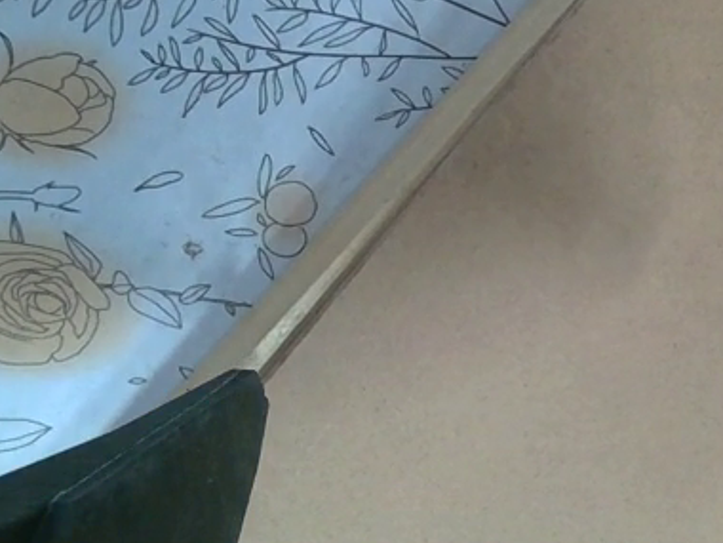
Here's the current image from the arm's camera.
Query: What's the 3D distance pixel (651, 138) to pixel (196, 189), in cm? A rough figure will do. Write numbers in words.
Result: nine centimetres
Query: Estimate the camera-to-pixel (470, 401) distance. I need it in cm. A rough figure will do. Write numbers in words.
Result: nineteen centimetres
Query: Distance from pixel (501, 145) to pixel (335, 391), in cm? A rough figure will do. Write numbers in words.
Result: six centimetres
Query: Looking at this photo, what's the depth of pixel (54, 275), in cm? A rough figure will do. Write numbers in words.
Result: seventeen centimetres
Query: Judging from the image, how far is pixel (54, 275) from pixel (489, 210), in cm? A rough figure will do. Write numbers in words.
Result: eight centimetres
